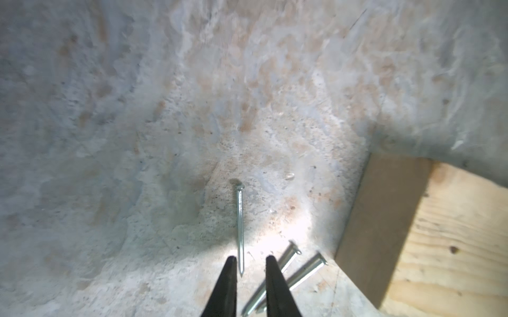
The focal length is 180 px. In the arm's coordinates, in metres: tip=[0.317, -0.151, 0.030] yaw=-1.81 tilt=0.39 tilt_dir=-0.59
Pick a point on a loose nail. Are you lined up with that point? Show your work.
Loose nail: pixel (239, 225)
Where the gripper would land: (246, 239)
Gap right in the picture ≈ -0.005 m
Gap up in the picture ≈ 0.010 m
Picture right, in the arm's axes = (cos(yaw), sin(yaw)) = (cos(-1.81), sin(-1.81)) = (-0.237, -0.972)
Picture up, in the arm's axes = (-sin(yaw), cos(yaw)) = (0.972, -0.237)
Move = gap right × picture right + gap up × picture up = -0.005 × (-0.237, -0.972) + 0.010 × (0.972, -0.237) = (0.011, 0.002) m
Goal = tip + move = (0.317, -0.151) + (0.011, 0.002) = (0.328, -0.149) m
Length of the move = √(0.011² + 0.002²) = 0.011 m
Lined up (within 0.02 m)? 0.011 < 0.02, so yes
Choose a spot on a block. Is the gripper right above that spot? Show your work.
Block: pixel (439, 233)
Where the gripper would land: (246, 239)
Gap right in the picture ≈ 0.096 m
Gap up in the picture ≈ 0.016 m
Picture right, in the arm's axes = (cos(yaw), sin(yaw)) = (cos(-1.81), sin(-1.81)) = (-0.237, -0.972)
Picture up, in the arm's axes = (-sin(yaw), cos(yaw)) = (0.972, -0.237)
Move = gap right × picture right + gap up × picture up = 0.096 × (-0.237, -0.972) + 0.016 × (0.972, -0.237) = (-0.007, -0.097) m
Goal = tip + move = (0.317, -0.151) + (-0.007, -0.097) = (0.310, -0.248) m
Length of the move = √((-0.007)² + (-0.097)²) = 0.097 m
Lined up (within 0.02 m)? 0.097 ≥ 0.02, so no
